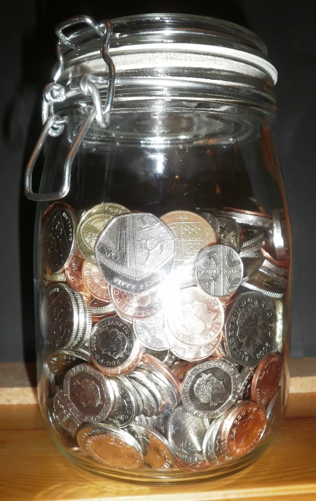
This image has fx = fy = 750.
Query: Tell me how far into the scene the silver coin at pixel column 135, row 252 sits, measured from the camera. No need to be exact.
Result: It's about 26 centimetres away.
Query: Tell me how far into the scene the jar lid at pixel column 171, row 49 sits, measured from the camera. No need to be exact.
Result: It's about 26 centimetres away.
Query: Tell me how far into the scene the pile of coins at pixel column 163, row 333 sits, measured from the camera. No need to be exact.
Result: It's about 26 centimetres away.
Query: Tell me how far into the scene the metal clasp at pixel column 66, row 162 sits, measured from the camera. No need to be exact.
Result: It's about 26 centimetres away.
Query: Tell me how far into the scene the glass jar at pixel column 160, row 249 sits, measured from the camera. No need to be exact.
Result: It's about 26 centimetres away.
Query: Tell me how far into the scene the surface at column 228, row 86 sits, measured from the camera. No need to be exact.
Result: It's about 27 centimetres away.
